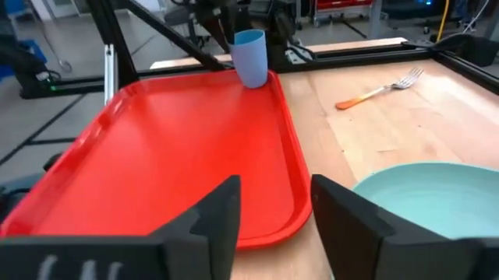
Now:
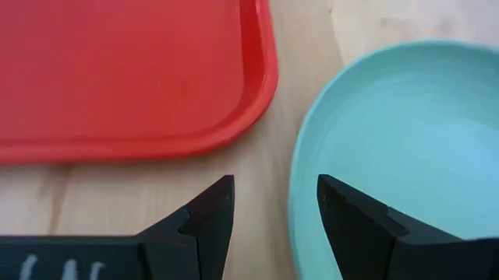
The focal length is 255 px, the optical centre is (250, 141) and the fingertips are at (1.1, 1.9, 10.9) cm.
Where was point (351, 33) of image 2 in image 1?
[359, 162]
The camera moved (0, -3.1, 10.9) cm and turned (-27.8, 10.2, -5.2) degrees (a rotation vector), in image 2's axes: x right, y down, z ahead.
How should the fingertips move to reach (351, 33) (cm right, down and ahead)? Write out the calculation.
Same point in image 1: (359, 162)
Lens distortion: small
Without the rotation = (359, 162) rotated by (27.8, -10.2, 5.2) degrees = (317, 43)
Disparity in x = 317 - 351 = -34 px
Pixels from centre = 317 - 250 = 67 px
Depth = (focal length * move right - pixels from centre * move ahead) / disparity = (255 * 0 - 67 * 10.9) / (-34) = (0 - 730.3) / (-34) = -730.3 / (-34) = 21.5 cm
Right of the camera = (x - centre x) * depth / focal length = (351 - 250) * 21.5 / 255 = 8.5 cm
Down from the camera = (y - centre y) * depth / focal length = (33 - 141) * 21.5 / 255 = -9.1 cm
Offset = (right, down, depth) - fingertips = (8.5, -9.1, 21.5) - (1.1, 1.9, 10.9) = (7.4, -11.0, 10.6) cm
Is that point where the fingertips would close? no
